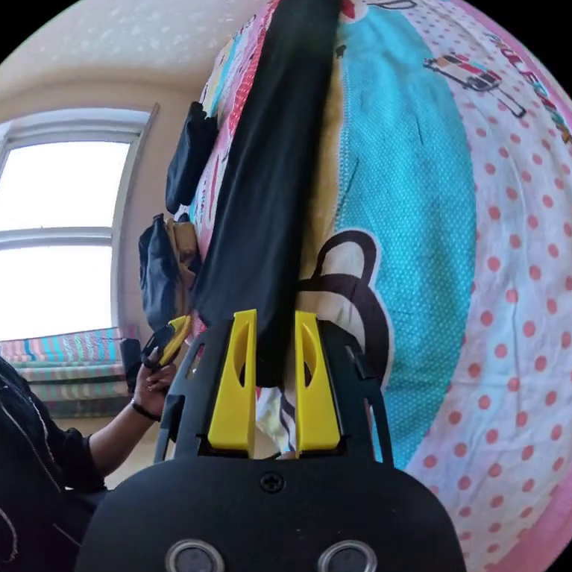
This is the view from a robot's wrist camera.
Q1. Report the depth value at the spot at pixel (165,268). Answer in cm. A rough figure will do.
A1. Approximately 38cm.

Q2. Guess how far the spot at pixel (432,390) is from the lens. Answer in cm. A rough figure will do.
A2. Approximately 9cm.

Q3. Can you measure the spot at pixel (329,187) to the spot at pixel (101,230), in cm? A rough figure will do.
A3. Approximately 139cm.

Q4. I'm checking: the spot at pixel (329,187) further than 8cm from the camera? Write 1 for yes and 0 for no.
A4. 1

